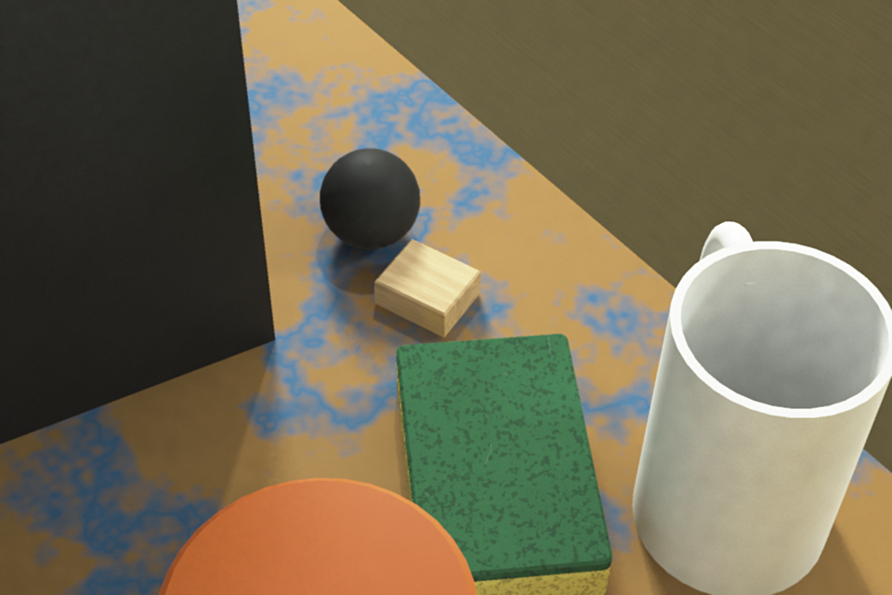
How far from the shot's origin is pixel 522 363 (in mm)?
535

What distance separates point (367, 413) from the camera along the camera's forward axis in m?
0.552

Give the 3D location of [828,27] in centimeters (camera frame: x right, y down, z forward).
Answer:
(20.7, -14.6, 81.4)

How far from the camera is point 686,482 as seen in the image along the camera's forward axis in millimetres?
470

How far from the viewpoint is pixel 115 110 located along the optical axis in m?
0.457

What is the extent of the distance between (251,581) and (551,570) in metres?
0.165

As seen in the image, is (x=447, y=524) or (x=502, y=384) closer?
(x=447, y=524)

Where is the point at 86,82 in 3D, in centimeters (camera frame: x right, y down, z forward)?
(-10.6, -6.3, 44.5)

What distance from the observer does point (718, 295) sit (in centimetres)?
48.0

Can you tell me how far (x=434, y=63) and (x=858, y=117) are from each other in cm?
43.0

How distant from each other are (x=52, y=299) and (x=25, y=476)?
7.1cm

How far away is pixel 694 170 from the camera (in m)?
0.973

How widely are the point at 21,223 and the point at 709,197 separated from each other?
1.932 feet

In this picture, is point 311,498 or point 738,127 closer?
point 311,498

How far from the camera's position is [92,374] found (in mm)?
537

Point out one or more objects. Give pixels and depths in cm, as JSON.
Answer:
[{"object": "ball", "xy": [370, 198], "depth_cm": 57.5}, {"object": "sponge", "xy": [505, 462], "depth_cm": 50.8}]

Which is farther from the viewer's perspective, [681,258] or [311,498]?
[681,258]

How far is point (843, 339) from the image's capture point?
0.479m
